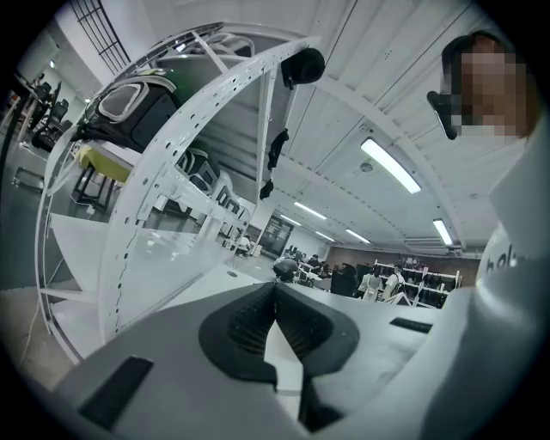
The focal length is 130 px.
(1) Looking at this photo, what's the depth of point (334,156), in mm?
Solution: About 2160 millimetres.
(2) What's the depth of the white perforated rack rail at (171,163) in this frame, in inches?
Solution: 6.4 inches, roughly.
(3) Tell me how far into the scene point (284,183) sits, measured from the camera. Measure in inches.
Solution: That's 158.9 inches.
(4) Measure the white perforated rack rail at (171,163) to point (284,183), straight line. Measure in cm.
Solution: Around 405.4 centimetres.
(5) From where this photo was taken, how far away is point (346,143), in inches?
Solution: The camera is 68.8 inches from point (346,143).
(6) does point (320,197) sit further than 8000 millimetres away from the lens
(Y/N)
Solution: N
